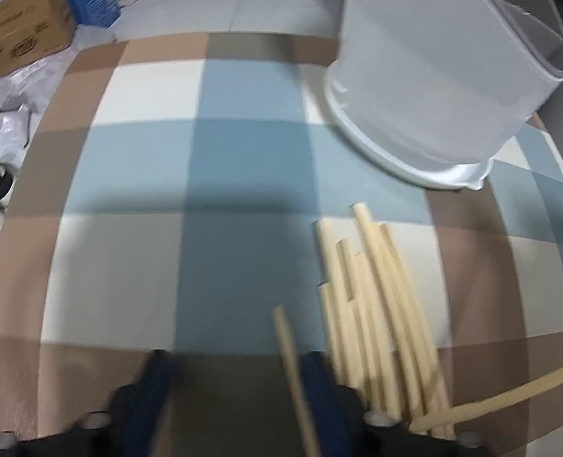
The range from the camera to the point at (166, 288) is 12.6 cm.
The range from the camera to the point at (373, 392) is 11.7 cm.
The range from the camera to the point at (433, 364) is 12.7 cm.
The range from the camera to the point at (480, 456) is 5.4 cm.
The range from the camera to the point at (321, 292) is 13.5 cm.
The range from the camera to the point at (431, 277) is 14.7 cm.
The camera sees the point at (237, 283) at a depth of 13.2 cm.
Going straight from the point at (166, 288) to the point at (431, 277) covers 12.7 cm.
